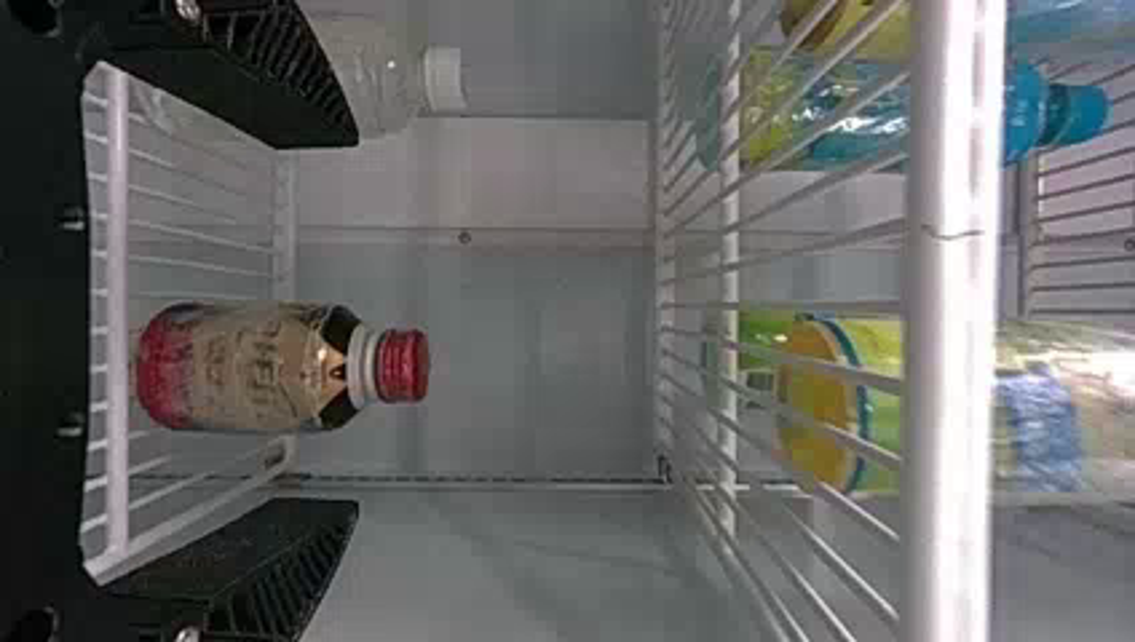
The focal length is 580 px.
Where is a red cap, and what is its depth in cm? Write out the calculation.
Position in the image: (402, 343)
Endpoints: (402, 333), (402, 399)
Size in pixels = 399 − 333 = 66 px
True size ≈ 3.3 cm
Distance = focal length × true size ÷ size in pixels = 580 × 3.3 ÷ 66 = 29.0 cm
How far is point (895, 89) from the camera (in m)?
0.283
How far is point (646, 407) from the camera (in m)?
0.456
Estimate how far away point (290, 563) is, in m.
0.132
